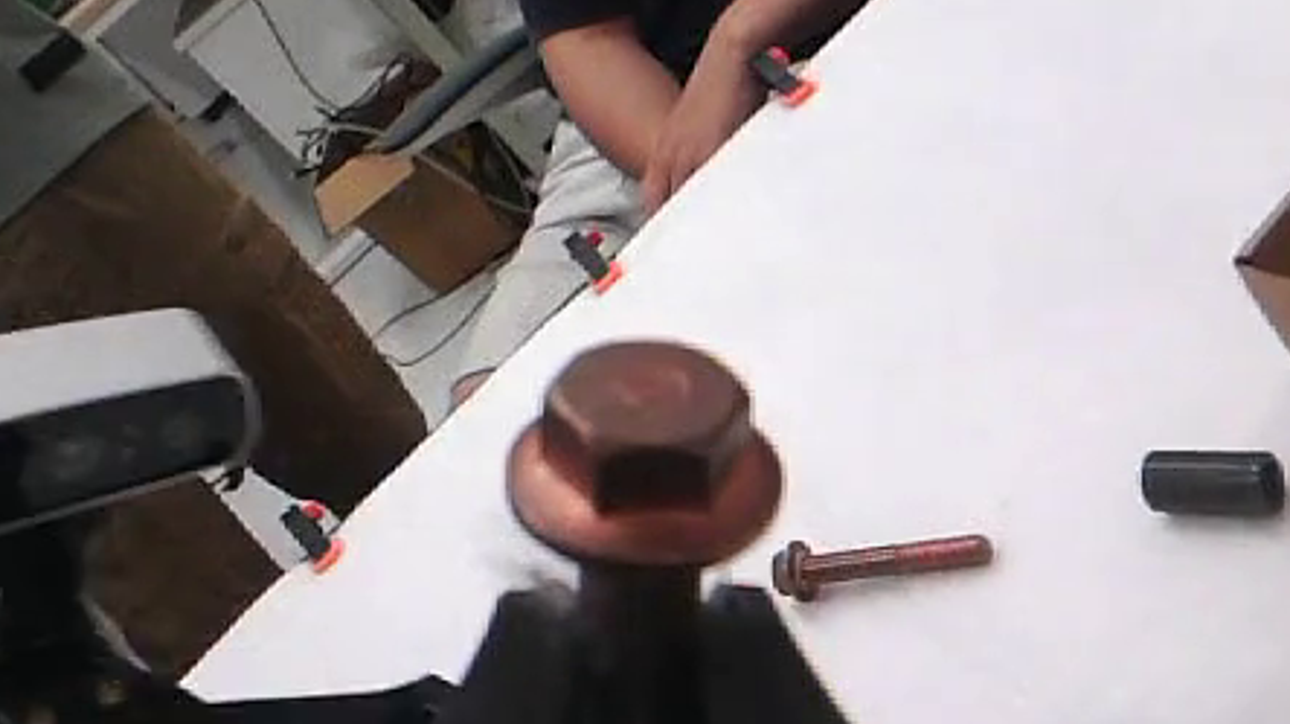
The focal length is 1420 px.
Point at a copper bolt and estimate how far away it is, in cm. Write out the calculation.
Pixel: (800, 574)
Edges: (773, 572), (982, 565)
Span in pixels = √((982 − 773)² + (572 − 565)²) = 209 px
Real span ≈ 6.5 cm
Depth = focal length × real span ÷ span in pixels = 1420 × 6.5 ÷ 209 = 44.2 cm
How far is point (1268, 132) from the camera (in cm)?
46.2
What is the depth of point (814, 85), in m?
0.66
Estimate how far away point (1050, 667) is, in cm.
38.1
